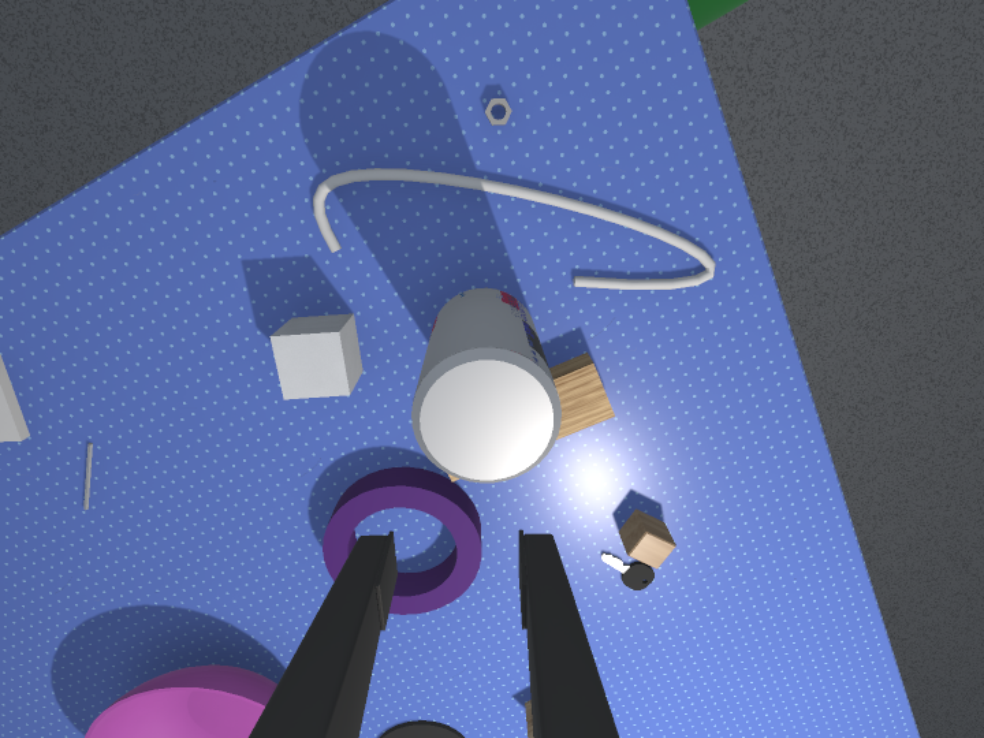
Prompt: how much to nudge the hand left or right for point (388, 145)
Give it in mm.
Response: 50 left

Prompt: How far left or right of the fingertips is the block at (647, 539)? Give it in mm.
Response: 115 right

Prompt: So is the block at (317, 356) left of the fingers, or right of them?
Response: left

Prompt: What left/right and up/down correction puts the nut dead ahead of the jaws? Give it in mm.
Response: 13 right, 112 up

Prompt: The can or the roll of tape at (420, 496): which one is nearer the fingertips?
Response: can

Prompt: sideways move needed to align with the key? Give it in mm.
Response: 115 right

